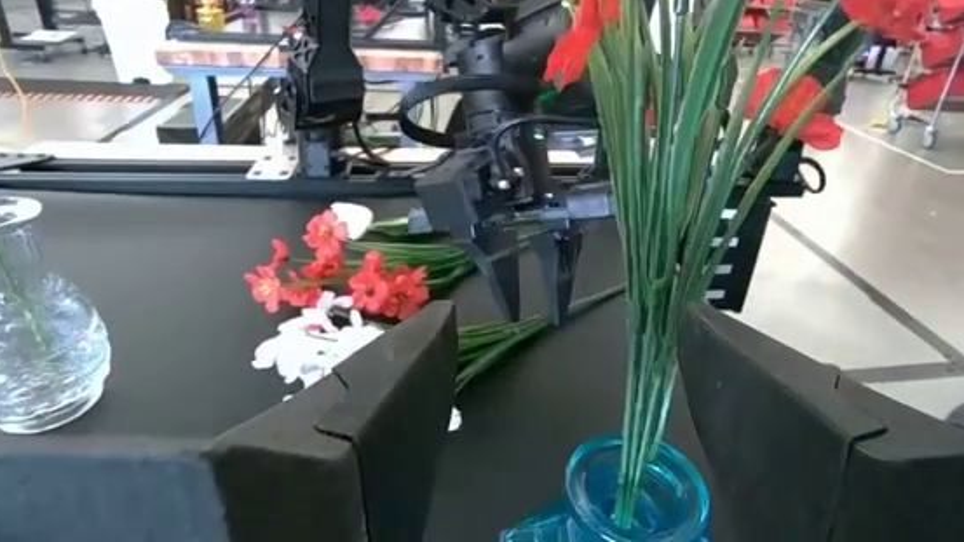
> Would someone who claims the blue vase lies right of the image centre be mistaken?
A. no
B. yes
A.
> To hold on to the red flower at (265, 283) for as long as possible while panning, which way should the camera go, right or left?
A. left
B. right
A.
> Does the red flower at (265, 283) sit sideways between the blue vase and the image's right edge?
A. no
B. yes
A.
